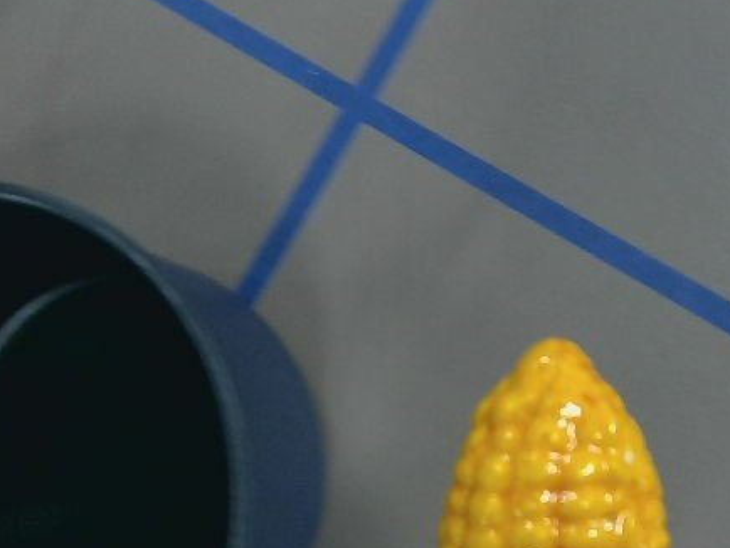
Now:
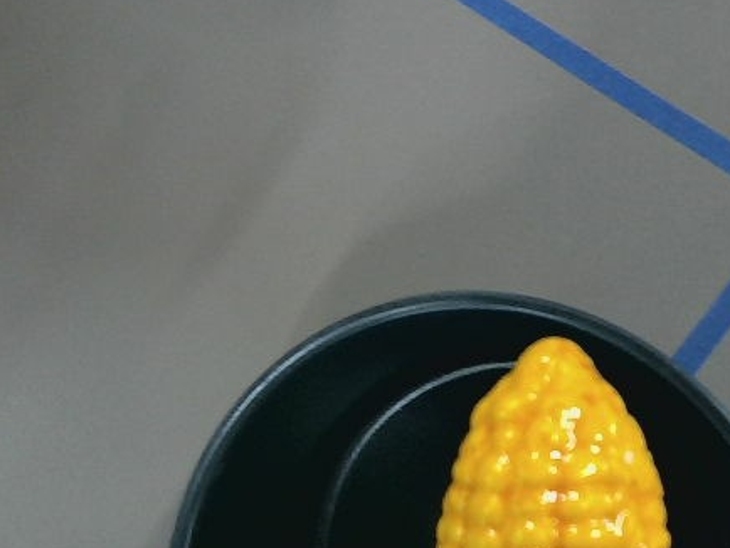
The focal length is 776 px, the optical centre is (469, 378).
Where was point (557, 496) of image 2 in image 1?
moved
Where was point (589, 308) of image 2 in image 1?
[176, 219]
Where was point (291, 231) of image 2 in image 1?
out of view
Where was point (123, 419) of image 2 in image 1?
out of view
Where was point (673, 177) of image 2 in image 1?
[242, 88]
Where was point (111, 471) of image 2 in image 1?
out of view
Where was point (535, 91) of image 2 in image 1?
[116, 17]
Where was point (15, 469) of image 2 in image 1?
out of view
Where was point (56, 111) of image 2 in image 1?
out of view
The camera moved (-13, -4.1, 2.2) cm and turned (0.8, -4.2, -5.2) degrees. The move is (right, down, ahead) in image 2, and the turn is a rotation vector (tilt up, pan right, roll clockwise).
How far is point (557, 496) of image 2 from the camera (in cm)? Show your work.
Same point in image 1: it moved, so can't triangulate
Depth by eye ≈ 18.4 cm
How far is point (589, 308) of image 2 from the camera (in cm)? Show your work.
Same point in image 1: (176, 219)
Lens distortion: small
Corrected for the turn = (176, 219) rotated by (-0.8, 4.2, 5.2) degrees = (255, 211)
Disparity in x = 255 - 589 = -334 px
Pixels from centre = 255 - 469 = -214 px
Depth = (focal length * move right - pixels from centre * move ahead) / disparity = (776 * (-13) - (-214) * 2.2) / (-334) = (-10088 - (-470.8)) / (-334) = -9617.2 / (-334) = 28.8 cm
